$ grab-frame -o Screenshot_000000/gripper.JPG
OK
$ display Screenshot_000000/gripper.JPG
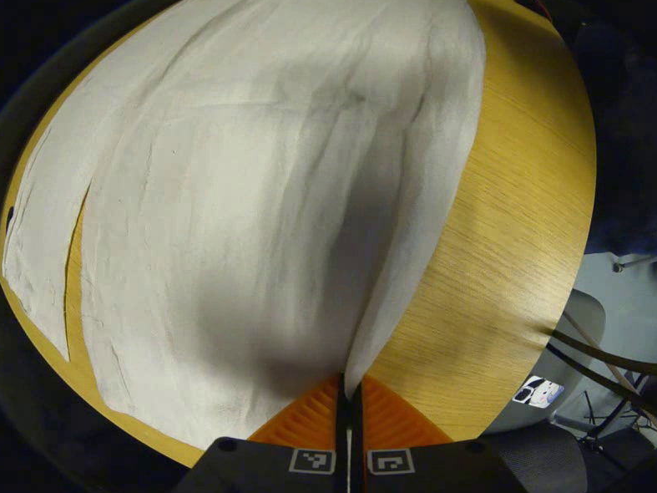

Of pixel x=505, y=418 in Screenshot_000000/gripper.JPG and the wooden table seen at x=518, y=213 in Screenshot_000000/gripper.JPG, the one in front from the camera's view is the wooden table seen at x=518, y=213 in Screenshot_000000/gripper.JPG.
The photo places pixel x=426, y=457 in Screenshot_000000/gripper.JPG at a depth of 0.048 m.
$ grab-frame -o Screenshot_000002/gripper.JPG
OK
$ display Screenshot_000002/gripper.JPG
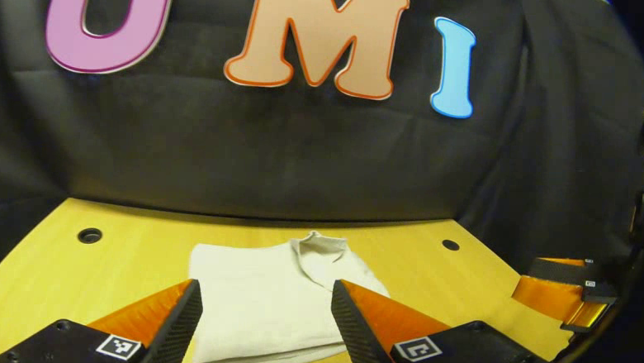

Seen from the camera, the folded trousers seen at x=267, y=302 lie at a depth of 0.369 m.
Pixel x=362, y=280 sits 0.450 m from the camera.
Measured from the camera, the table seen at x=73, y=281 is 0.251 m away.
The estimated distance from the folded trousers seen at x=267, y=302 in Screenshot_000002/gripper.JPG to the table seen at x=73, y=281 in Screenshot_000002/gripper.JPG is 0.328 m.
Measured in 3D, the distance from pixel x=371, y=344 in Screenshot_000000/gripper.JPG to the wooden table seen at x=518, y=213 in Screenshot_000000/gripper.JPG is 0.109 m.
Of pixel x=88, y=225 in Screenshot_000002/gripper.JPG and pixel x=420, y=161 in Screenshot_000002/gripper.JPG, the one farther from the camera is pixel x=420, y=161 in Screenshot_000002/gripper.JPG.
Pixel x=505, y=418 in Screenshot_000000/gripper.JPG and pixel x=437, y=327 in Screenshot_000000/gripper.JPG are 0.512 m apart.
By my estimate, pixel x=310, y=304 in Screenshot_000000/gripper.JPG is 0.122 m from the camera.
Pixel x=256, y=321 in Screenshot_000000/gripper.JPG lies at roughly 0.124 m from the camera.
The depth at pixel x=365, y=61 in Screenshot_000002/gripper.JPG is 0.409 m.
